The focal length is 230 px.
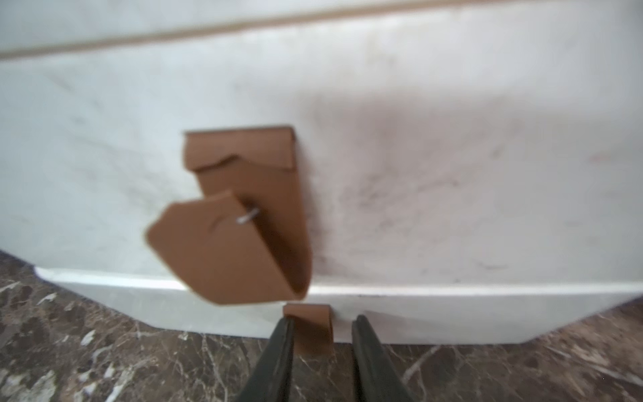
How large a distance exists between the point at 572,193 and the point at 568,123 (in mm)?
19

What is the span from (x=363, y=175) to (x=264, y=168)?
0.020 meters

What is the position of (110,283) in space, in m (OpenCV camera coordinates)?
(-0.086, 0.031, 0.093)

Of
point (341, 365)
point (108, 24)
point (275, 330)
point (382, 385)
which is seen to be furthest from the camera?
point (341, 365)

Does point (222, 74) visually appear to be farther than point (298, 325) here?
No

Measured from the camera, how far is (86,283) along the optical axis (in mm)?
94

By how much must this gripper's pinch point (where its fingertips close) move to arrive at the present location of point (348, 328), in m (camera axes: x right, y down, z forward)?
(0.014, 0.009, 0.019)

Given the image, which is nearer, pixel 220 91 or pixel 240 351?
pixel 220 91

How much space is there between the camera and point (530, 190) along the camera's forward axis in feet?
0.157

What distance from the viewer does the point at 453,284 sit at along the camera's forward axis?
0.077 meters

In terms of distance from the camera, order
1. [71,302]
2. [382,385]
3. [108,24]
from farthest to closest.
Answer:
[71,302], [382,385], [108,24]

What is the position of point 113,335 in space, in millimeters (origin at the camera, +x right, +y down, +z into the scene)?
(-144, 87, 157)

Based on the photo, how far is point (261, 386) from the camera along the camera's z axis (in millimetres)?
61

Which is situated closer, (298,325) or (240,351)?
(298,325)

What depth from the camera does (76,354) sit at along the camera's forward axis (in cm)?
15.2

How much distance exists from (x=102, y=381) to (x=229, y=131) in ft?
0.637

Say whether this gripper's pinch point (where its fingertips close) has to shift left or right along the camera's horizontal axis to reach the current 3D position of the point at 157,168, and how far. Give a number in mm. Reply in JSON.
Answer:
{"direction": "left", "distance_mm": 36}

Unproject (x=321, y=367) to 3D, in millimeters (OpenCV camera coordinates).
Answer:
(1, 91, 133)

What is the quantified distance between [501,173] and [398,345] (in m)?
0.125

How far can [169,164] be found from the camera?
0.158 ft

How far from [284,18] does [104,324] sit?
226 millimetres

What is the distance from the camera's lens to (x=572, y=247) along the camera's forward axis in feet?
0.199

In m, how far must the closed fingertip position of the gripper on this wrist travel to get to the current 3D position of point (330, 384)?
0.057

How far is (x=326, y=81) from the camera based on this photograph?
0.036m

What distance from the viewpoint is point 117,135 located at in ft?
0.146

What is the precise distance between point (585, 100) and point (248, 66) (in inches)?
2.15

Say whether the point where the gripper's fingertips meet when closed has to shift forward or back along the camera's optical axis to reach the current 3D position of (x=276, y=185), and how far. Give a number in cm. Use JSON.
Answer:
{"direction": "back", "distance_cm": 5.0}
